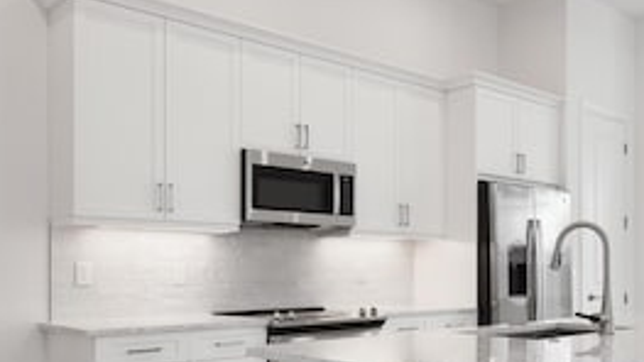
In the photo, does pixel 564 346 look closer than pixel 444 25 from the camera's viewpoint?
Yes

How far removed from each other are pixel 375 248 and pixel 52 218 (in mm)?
2131

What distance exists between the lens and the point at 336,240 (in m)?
5.03

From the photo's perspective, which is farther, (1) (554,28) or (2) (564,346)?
(1) (554,28)

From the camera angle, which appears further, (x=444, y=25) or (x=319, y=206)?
(x=444, y=25)

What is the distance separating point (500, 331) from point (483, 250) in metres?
2.22

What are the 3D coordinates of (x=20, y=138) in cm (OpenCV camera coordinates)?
(-141, -19, 394)

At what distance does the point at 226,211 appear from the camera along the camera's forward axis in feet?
13.7

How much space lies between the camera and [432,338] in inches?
102

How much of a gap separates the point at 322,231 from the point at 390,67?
1179 millimetres

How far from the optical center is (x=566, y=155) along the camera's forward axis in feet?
18.3

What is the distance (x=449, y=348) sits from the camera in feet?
7.53

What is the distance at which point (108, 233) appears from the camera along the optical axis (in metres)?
4.15

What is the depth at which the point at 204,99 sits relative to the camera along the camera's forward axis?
4.14 metres

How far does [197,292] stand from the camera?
14.4ft

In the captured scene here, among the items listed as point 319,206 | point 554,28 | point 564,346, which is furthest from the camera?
point 554,28

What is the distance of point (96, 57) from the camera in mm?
3837

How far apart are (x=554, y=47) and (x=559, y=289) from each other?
1.92 m

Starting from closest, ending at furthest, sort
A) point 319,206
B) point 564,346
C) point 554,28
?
point 564,346 < point 319,206 < point 554,28

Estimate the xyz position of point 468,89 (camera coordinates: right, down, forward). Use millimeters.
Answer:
(1046, -642, 5173)

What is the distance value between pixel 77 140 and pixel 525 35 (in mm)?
3682

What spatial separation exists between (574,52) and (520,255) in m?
1.73

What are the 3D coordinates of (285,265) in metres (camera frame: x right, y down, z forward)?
(-0.21, 0.54, 4.75)
